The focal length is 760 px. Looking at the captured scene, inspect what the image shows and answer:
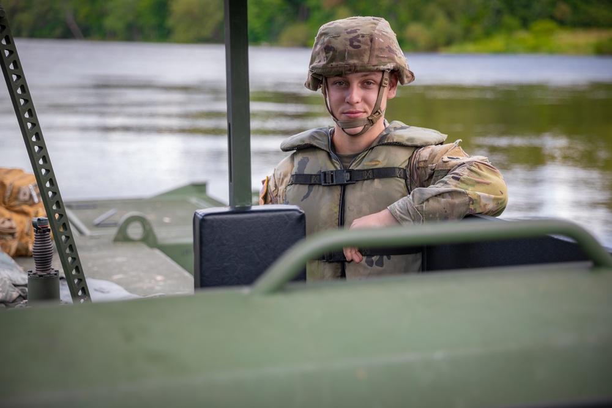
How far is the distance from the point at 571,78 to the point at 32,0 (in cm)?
2815

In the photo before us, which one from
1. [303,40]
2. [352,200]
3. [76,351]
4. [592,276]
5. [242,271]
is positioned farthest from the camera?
[303,40]

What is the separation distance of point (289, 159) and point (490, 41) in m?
42.2

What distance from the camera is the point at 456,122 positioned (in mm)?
18906

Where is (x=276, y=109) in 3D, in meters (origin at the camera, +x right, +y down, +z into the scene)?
(-0.89, -2.86, 22.86)

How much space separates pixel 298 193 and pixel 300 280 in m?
0.42

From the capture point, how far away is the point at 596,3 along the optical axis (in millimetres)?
34344

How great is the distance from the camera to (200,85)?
105 ft

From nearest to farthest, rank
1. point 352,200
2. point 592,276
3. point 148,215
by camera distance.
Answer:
point 592,276, point 352,200, point 148,215

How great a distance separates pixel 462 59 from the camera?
2095 inches

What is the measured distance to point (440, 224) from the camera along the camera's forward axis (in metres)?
1.13

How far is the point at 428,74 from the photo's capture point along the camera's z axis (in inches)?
1617

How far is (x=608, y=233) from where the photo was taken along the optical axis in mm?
8547

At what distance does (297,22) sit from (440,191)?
41.2 m

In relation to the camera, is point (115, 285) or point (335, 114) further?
point (115, 285)

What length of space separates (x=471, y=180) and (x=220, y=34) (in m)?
45.3

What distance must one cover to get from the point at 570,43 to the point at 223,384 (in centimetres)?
4447

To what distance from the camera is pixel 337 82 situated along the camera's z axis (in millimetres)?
2379

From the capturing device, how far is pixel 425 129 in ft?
8.11

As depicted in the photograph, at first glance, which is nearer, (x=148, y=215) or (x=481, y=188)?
(x=481, y=188)

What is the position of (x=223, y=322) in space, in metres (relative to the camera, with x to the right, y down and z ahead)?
(-0.12, 0.17, 1.06)

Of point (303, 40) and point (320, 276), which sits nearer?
point (320, 276)

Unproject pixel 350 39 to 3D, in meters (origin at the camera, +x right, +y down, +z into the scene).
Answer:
(0.14, -0.51, 2.33)
